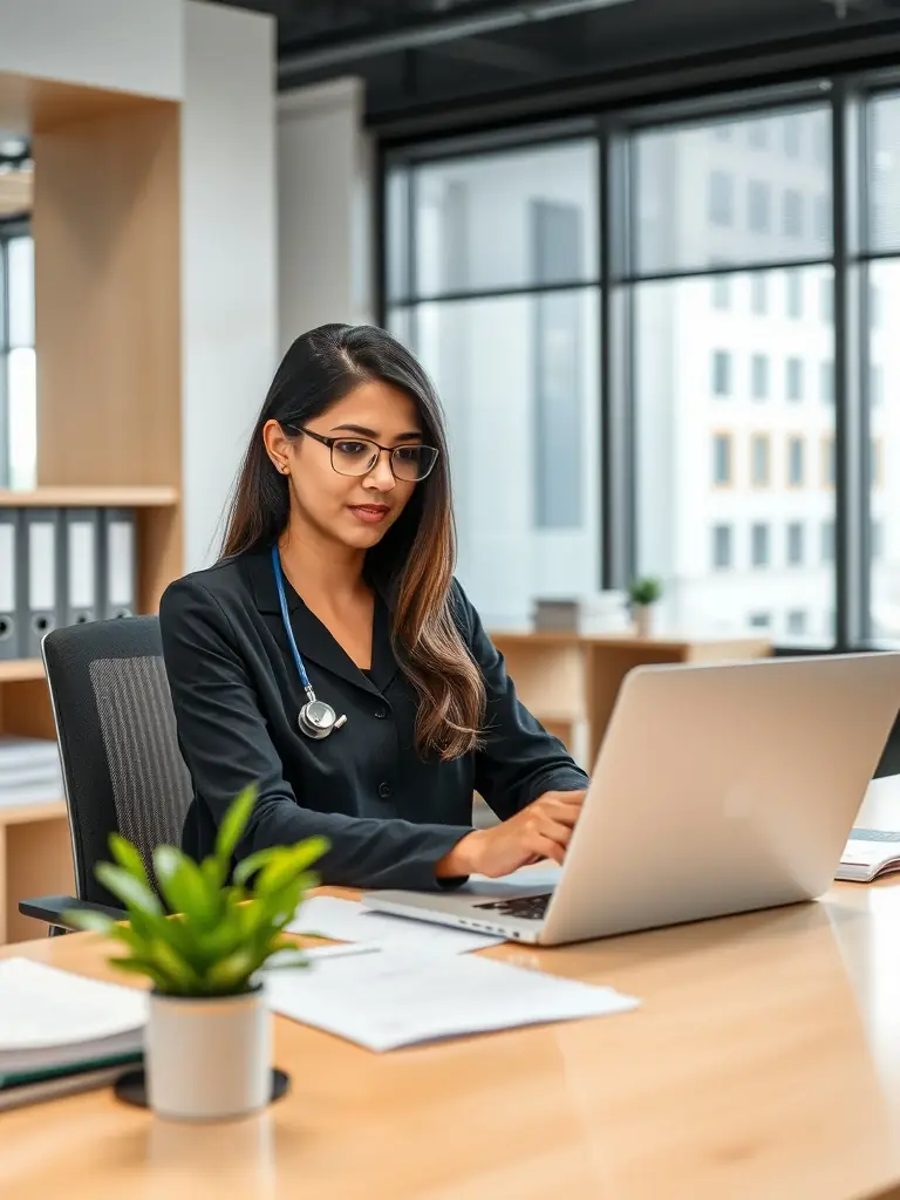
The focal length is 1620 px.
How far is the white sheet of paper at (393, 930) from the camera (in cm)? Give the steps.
Endpoints: (303, 904), (491, 946)
Real span: about 17.9 cm
Span in pixels = sqrt((491 - 303)^2 + (946 - 904)^2) = 193 px
Depth = focal length * real span / span in pixels = 1620 * 17.9 / 193 = 150.2 cm
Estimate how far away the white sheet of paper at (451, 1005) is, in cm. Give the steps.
Endpoints: (270, 1001), (634, 1001)
Real span: about 28.5 cm
Span in pixels = 634 - 270 = 364 px
Depth = focal length * real span / span in pixels = 1620 * 28.5 / 364 = 126.8 cm
